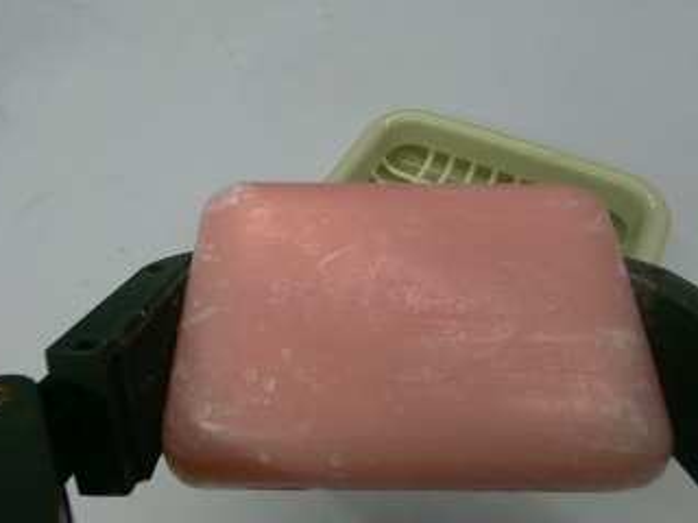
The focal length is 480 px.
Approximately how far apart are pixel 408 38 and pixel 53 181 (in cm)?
22.2

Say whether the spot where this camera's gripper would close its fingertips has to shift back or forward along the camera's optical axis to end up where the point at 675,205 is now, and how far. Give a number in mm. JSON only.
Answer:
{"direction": "forward", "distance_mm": 88}

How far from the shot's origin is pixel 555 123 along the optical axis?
0.23m

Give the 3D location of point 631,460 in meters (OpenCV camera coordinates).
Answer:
(0.039, 0.027, 0.063)

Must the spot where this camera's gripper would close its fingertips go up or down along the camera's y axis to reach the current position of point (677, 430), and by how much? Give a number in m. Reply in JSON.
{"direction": "down", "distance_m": 0.020}

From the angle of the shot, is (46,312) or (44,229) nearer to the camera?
(46,312)

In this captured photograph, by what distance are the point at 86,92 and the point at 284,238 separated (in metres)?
0.29

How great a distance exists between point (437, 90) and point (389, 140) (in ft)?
0.24

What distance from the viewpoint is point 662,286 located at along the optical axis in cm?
7.7

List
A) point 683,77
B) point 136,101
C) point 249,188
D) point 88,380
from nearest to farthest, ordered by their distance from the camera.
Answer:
point 88,380, point 249,188, point 683,77, point 136,101

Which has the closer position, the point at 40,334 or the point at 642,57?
the point at 40,334

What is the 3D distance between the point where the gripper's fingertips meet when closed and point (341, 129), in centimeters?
16.2

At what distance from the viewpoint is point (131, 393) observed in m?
0.07

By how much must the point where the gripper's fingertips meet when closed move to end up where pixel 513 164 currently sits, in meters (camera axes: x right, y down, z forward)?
(0.056, -0.046, 0.080)

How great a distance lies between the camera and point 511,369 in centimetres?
6.8

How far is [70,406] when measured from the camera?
0.07 m

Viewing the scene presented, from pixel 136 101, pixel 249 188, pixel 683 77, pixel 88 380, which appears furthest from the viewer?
pixel 136 101

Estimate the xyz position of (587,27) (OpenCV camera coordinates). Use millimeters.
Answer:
(140, -138, 273)

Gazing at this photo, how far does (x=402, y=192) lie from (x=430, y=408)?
38 mm

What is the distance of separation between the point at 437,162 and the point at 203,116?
0.473 ft

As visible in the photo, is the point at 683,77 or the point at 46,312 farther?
the point at 683,77

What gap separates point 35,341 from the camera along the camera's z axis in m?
0.21

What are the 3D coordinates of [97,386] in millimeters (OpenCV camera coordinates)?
(-34, 17, 64)

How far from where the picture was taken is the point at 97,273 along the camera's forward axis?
8.83 inches

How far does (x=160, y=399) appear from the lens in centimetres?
7.6

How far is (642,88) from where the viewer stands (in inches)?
9.48

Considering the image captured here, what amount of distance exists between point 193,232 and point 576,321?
0.637 feet
